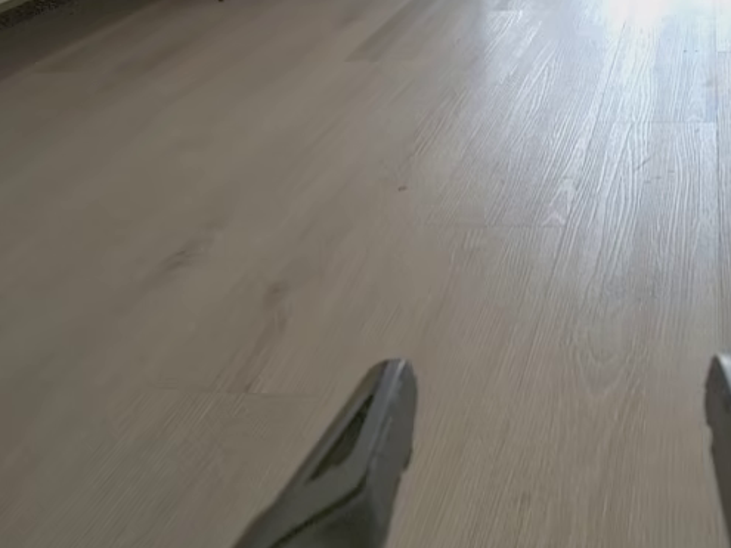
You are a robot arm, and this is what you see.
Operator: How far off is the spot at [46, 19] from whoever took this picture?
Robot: The spot at [46, 19] sits about 2.37 meters away.
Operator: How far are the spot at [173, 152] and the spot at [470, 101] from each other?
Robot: My estimate is 0.50 meters.
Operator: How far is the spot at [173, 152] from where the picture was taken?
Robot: 1.33 meters.
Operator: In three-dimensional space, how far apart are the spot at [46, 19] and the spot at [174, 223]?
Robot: Somewhere around 1.55 meters.
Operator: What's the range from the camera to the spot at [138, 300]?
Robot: 0.96 meters.
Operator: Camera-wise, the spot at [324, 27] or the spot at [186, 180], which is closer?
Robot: That's the spot at [186, 180].
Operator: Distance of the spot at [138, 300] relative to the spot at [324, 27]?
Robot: That's roughly 1.06 meters.
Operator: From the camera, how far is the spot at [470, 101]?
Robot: The depth is 1.26 meters.
